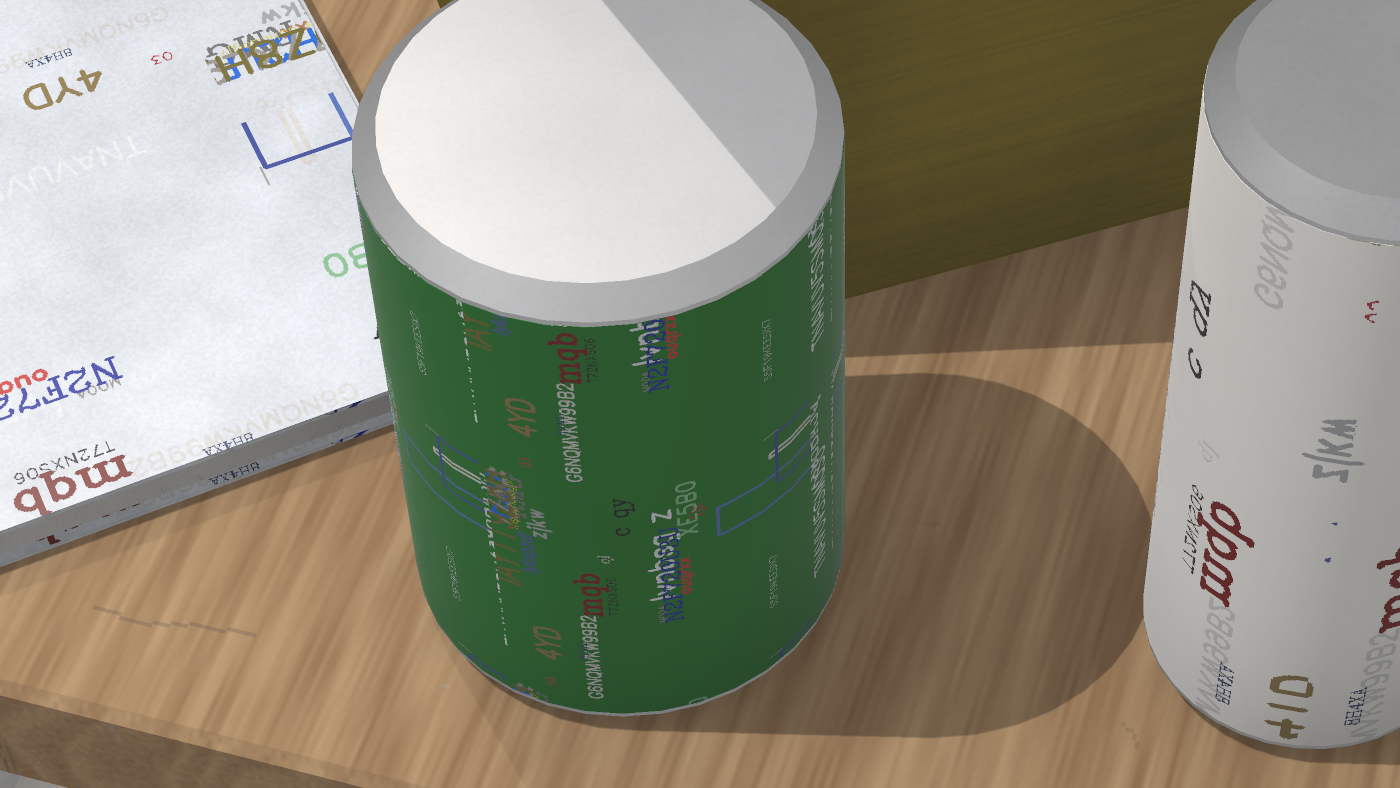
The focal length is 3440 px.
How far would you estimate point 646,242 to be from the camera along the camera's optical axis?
1.628ft

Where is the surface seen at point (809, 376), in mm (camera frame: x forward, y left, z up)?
(529, -17, 3)

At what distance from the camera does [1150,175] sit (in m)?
0.633

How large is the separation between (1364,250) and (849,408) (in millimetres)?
163

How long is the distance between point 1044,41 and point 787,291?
111 millimetres

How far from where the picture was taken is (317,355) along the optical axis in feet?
2.020

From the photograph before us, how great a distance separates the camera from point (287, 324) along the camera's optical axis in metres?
0.621

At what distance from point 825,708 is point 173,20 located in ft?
0.655

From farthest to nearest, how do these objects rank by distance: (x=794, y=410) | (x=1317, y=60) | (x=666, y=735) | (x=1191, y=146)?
(x=1191, y=146) > (x=666, y=735) > (x=794, y=410) > (x=1317, y=60)

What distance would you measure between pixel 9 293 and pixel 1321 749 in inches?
9.78

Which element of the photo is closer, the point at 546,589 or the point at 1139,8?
the point at 546,589

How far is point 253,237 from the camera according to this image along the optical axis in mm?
634

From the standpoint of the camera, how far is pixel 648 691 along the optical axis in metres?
0.566

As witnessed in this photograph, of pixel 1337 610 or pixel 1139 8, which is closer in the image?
pixel 1337 610

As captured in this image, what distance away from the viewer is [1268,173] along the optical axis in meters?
0.471

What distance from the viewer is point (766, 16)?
0.524 metres

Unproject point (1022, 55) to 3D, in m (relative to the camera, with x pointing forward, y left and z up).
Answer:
(0.597, -0.056, 0.059)

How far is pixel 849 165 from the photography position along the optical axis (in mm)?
605

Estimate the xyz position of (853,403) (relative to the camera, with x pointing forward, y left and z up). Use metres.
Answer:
(0.617, -0.028, -0.002)

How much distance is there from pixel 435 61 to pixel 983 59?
116 millimetres

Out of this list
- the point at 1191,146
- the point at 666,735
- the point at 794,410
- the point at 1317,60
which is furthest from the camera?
the point at 1191,146

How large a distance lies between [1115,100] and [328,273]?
146 millimetres

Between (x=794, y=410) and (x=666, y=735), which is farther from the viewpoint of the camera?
(x=666, y=735)
